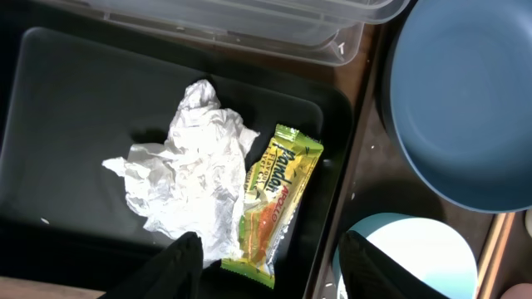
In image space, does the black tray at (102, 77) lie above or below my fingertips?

above

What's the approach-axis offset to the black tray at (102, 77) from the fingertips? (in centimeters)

14 centimeters

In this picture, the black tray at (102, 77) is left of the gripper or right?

left

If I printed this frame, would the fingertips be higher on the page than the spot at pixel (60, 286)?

yes

